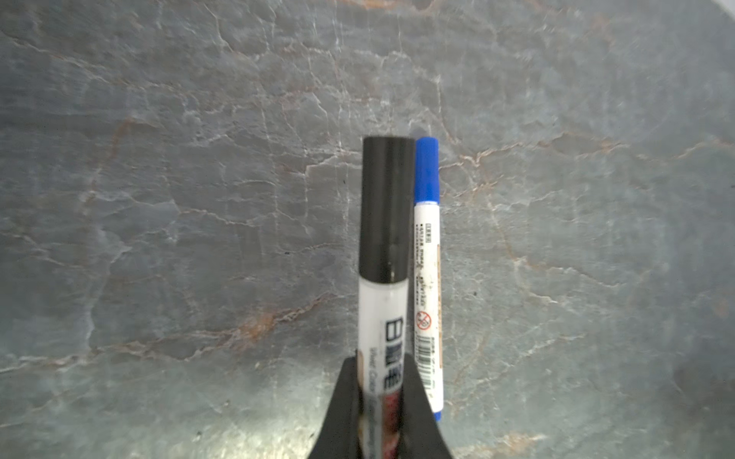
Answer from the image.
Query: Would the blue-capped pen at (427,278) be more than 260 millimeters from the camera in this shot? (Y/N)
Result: N.
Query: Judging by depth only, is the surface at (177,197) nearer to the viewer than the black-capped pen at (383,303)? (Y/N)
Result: N.
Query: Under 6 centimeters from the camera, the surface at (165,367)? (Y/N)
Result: N.
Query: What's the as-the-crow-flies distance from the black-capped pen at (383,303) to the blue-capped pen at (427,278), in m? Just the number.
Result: 0.07
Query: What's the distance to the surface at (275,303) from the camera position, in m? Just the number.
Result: 0.12
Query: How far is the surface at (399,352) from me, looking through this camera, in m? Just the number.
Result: 0.07
